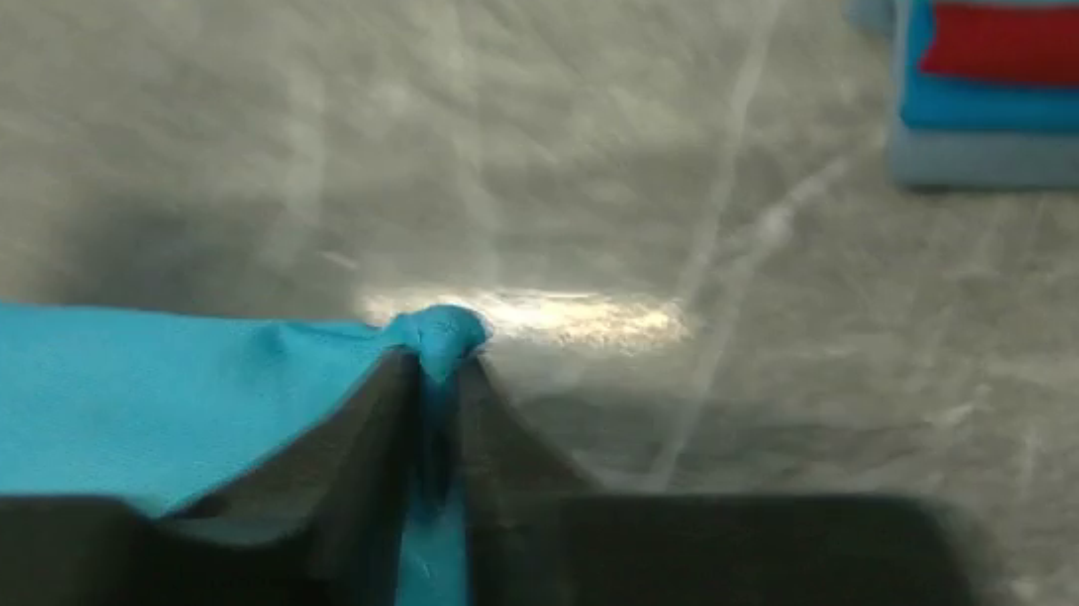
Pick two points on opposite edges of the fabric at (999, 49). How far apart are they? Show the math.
True size: about 2.5 cm
Opposite edges: (998, 81), (1001, 6)
Size in pixels = sqrt((1001 - 998)^2 + (81 - 6)^2) = 75 px
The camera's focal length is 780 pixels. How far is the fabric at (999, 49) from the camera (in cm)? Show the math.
Depth = focal length * true size / size in pixels = 780 * 2.5 / 75 = 26.0 cm
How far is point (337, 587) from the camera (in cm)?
7.1
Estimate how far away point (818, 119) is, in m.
0.345
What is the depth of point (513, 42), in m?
0.421
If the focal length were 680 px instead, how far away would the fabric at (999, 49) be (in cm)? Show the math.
Depth = focal length * true size / size in pixels = 680 * 2.5 / 75 = 22.7 cm
